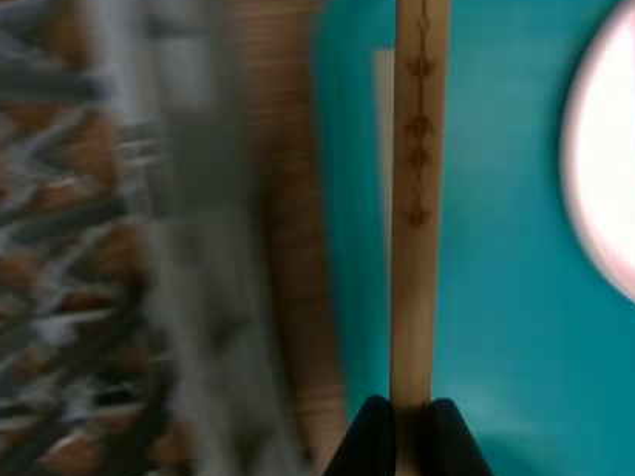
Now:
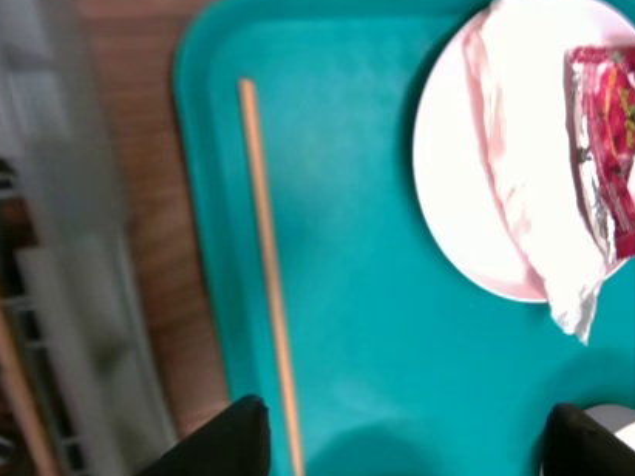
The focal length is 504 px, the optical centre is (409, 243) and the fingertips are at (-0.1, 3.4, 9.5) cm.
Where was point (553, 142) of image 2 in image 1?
out of view
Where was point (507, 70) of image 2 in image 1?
out of view
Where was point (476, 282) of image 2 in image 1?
[630, 296]
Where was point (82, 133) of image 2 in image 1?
[219, 103]
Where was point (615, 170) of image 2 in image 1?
out of view
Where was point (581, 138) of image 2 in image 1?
out of view
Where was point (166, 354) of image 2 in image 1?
[290, 331]
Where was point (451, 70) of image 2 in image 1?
[620, 38]
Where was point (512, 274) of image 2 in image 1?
out of view
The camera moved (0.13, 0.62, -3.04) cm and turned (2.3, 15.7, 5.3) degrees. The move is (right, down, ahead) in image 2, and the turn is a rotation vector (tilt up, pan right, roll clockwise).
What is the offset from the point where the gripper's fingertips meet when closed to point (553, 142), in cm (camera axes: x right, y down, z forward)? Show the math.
Match in image 1: out of view, so can't triangulate
Estimated depth ~ 29.8 cm
Right of the camera = (x - centre x) * depth / focal length = (553 - 409) * 29.8 / 504 = 8.5 cm
Down from the camera = (y - centre y) * depth / focal length = (142 - 243) * 29.8 / 504 = -6.0 cm
Offset = (right, down, depth) - fingertips = (8.5, -6.0, 29.8) - (-0.1, 3.4, 9.5) = (8.6, -9.4, 20.3) cm
Between the fingers? no
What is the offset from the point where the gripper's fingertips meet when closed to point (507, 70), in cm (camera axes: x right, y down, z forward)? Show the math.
Match in image 1: out of view, so can't triangulate
Estimated depth ~ 27.7 cm
Right of the camera = (x - centre x) * depth / focal length = (507 - 409) * 27.7 / 504 = 5.4 cm
Down from the camera = (y - centre y) * depth / focal length = (70 - 243) * 27.7 / 504 = -9.5 cm
Offset = (right, down, depth) - fingertips = (5.4, -9.5, 27.7) - (-0.1, 3.4, 9.5) = (5.5, -12.9, 18.2) cm
Between the fingers? no
